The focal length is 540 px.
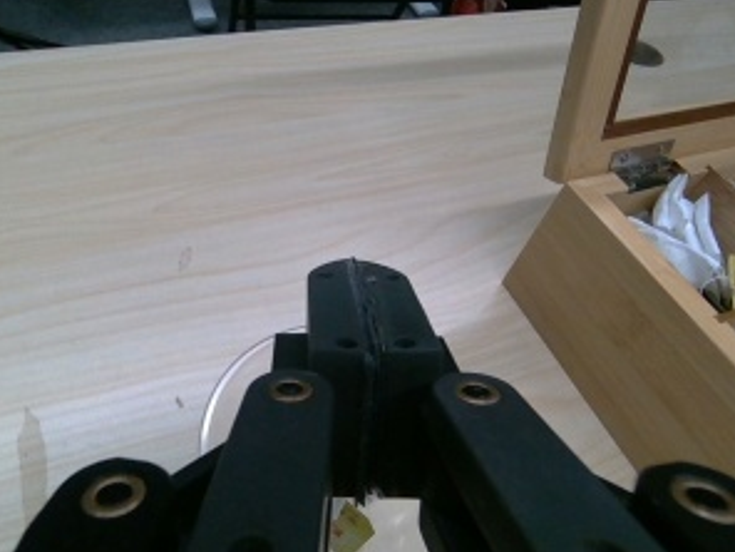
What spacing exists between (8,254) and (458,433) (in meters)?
0.277

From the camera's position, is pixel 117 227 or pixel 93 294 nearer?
pixel 93 294

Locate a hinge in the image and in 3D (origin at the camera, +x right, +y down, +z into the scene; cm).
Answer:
[641, 170], at (12.9, -5.0, 27.1)

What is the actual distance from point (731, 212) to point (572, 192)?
8.3cm

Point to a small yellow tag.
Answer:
[348,528]

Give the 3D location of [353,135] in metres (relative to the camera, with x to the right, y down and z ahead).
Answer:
(-0.011, -0.096, 0.372)

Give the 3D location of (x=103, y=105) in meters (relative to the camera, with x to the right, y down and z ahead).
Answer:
(-0.178, -0.115, 0.346)

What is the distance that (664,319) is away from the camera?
22.5cm

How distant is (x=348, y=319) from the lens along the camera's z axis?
92mm

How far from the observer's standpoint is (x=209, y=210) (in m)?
0.304

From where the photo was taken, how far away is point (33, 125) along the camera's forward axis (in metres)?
0.321

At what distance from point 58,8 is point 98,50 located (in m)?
1.599

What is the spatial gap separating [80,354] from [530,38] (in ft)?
1.516

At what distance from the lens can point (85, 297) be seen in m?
0.253

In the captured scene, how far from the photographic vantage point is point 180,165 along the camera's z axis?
32.3 cm

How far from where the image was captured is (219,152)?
336mm

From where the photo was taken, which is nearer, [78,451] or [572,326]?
[78,451]

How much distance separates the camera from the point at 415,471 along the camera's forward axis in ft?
0.279

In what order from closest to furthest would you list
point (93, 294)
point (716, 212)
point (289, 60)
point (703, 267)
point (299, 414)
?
point (299, 414), point (703, 267), point (93, 294), point (716, 212), point (289, 60)
